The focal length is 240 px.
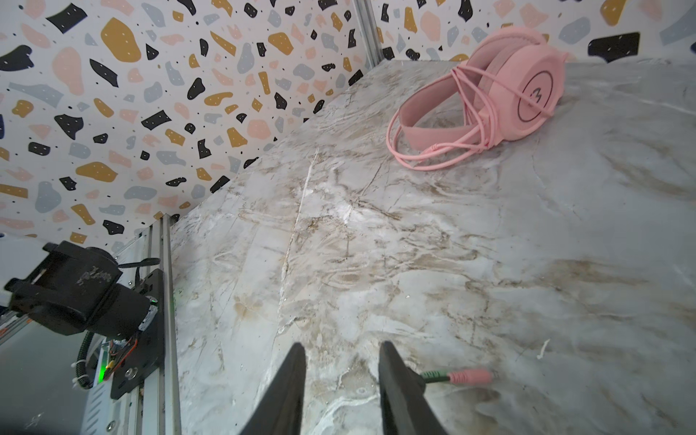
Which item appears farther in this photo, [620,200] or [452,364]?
[620,200]

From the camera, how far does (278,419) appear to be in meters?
0.060

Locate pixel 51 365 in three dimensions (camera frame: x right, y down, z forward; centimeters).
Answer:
(-49.2, 23.7, 41.3)

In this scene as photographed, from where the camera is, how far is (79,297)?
0.295 m

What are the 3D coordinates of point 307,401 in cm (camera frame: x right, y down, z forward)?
(-3.3, 16.4, 23.0)

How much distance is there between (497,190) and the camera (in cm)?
29.2

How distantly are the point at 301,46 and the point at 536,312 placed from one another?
714 millimetres

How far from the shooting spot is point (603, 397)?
16.2 centimetres

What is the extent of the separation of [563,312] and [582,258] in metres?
0.054

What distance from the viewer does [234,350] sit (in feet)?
0.971

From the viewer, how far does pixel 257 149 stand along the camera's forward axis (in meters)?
0.688

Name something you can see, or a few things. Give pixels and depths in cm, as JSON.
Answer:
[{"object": "pink-and-green plug", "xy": [461, 375], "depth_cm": 19.8}, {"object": "pink headphones", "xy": [508, 94], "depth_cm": 27.6}]

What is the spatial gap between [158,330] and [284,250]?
209 mm

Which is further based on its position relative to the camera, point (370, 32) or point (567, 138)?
point (370, 32)

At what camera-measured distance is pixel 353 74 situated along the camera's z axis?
750 mm

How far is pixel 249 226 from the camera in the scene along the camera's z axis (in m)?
0.446

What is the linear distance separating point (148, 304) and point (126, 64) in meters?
0.450

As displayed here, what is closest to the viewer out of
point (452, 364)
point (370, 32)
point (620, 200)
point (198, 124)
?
point (452, 364)
